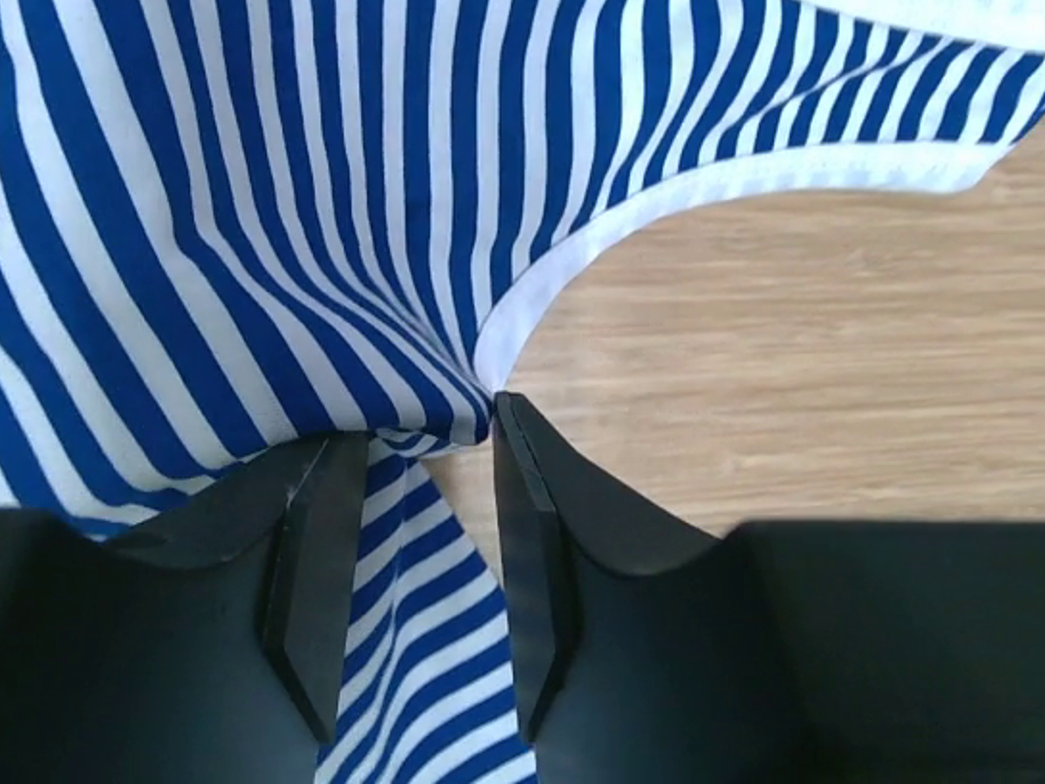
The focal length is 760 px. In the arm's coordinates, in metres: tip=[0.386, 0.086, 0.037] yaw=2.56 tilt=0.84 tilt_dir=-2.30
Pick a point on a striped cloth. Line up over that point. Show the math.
Striped cloth: at (219, 160)
Going straight down, the gripper lands at: (424, 412)
Error right in the picture: about -0.037 m
Error up in the picture: about 0.047 m
Picture right, in the arm's axes = (cos(yaw), sin(yaw)) = (cos(2.56), sin(2.56)) = (-0.836, 0.549)
Picture up, in the arm's axes = (-sin(yaw), cos(yaw)) = (-0.549, -0.836)
Move = error right * picture right + error up * picture up = -0.037 * (-0.836, 0.549) + 0.047 * (-0.549, -0.836) = (0.005, -0.060) m
Goal = tip + move = (0.386, 0.086) + (0.005, -0.060) = (0.391, 0.026) m
Length of the move = sqrt(0.005^2 + (-0.060)^2) = 0.060 m
Already lined up (within 0.02 m)? 0.060 >= 0.02, so no
